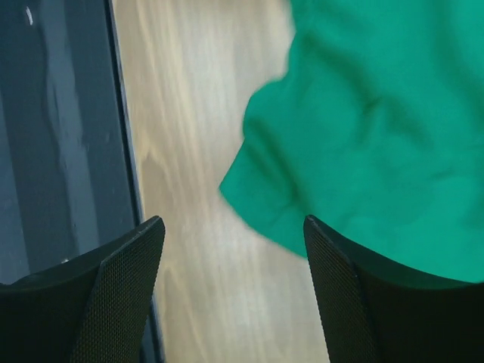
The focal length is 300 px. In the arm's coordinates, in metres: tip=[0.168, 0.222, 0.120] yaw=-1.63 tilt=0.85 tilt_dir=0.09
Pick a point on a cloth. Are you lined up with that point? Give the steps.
Cloth: at (364, 140)
Where the gripper would land if it went straight down: (257, 202)
Gap right in the picture ≈ 0.086 m
Gap up in the picture ≈ 0.050 m
Picture right, in the arm's axes = (cos(yaw), sin(yaw)) = (cos(-1.63), sin(-1.63)) = (-0.059, -0.998)
Picture up, in the arm's axes = (-sin(yaw), cos(yaw)) = (0.998, -0.059)
Move = gap right × picture right + gap up × picture up = 0.086 × (-0.059, -0.998) + 0.050 × (0.998, -0.059) = (0.045, -0.089) m
Target = tip + move = (0.168, 0.222) + (0.045, -0.089) = (0.213, 0.133) m
Length of the move = √(0.045² + (-0.089)²) = 0.100 m
Lined up (within 0.02 m)? 0.100 ≥ 0.02, so no
